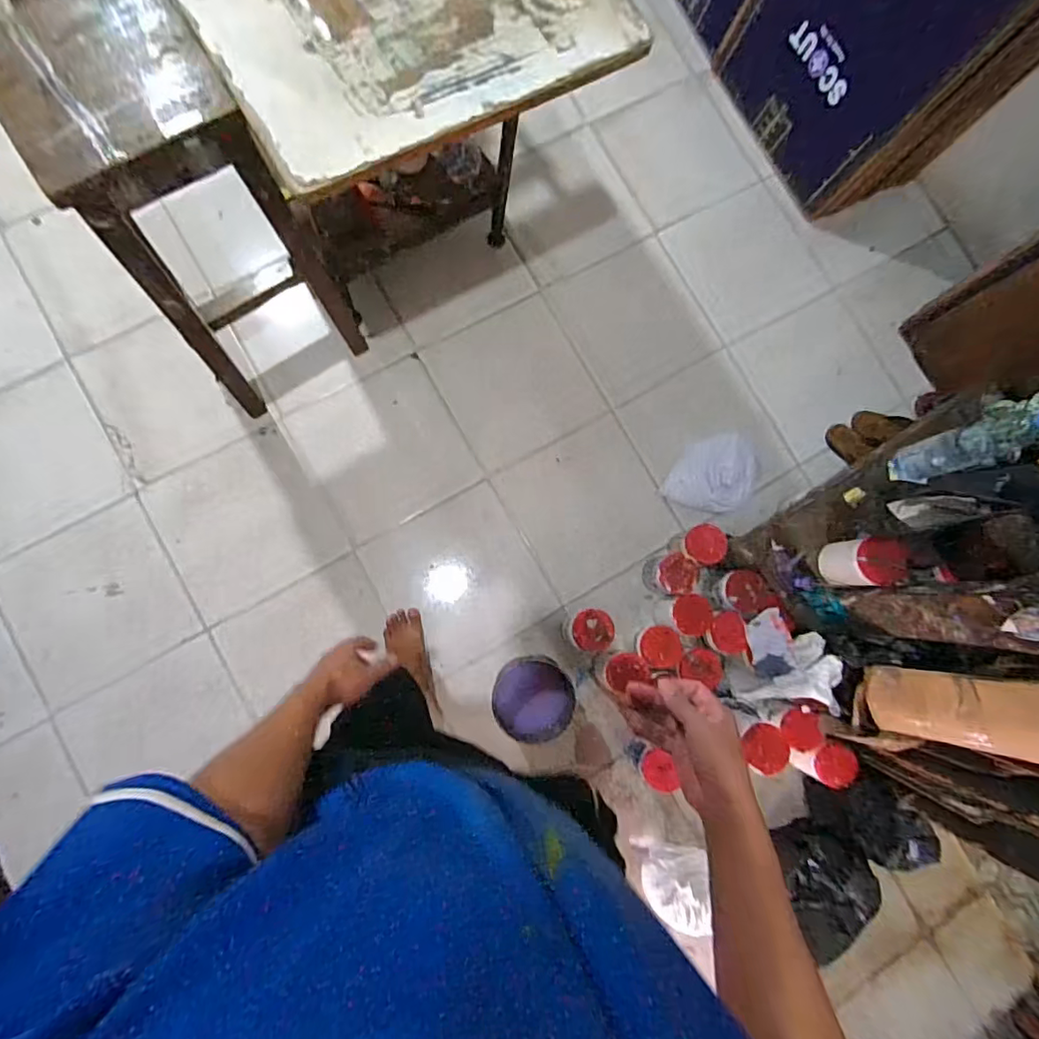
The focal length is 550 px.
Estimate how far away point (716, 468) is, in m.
1.488
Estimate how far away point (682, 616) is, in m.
1.397
